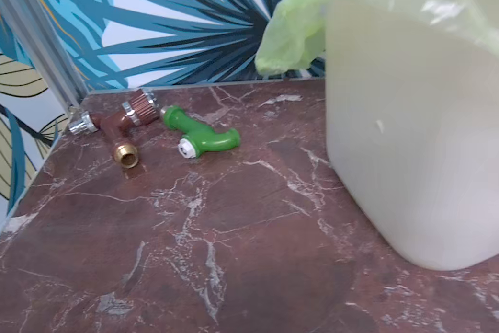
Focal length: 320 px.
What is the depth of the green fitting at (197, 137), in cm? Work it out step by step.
Physical size ≈ 4.1 cm
Edges: (190, 157), (203, 123)
Size in the image = √((203 − 190)² + (157 − 123)²) = 36 px
Depth = focal length × physical size / size in the image = 320 × 4.1 / 36 = 36.4 cm
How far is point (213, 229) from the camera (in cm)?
30.6
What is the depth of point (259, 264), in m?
0.280
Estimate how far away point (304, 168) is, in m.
0.344
